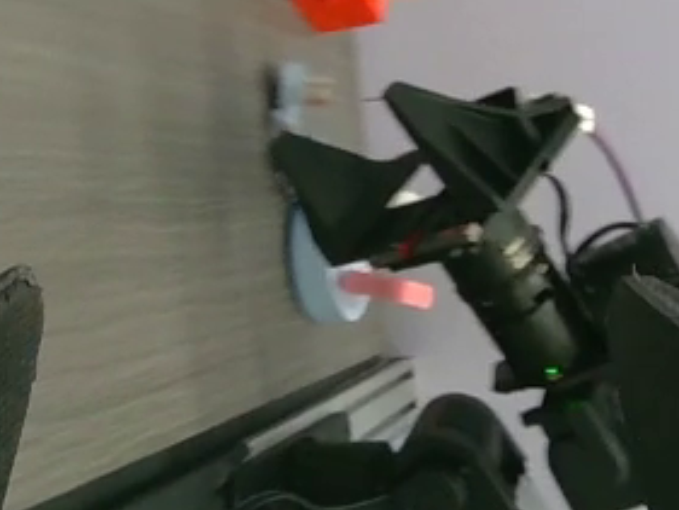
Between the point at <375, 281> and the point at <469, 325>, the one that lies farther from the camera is the point at <469, 325>.
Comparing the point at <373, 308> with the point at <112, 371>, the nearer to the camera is the point at <112, 371>.
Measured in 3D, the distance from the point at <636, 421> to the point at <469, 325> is 79.5 centimetres.
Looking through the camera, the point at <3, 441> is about 13.3 centimetres away.
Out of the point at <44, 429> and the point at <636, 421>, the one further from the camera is the point at <44, 429>.
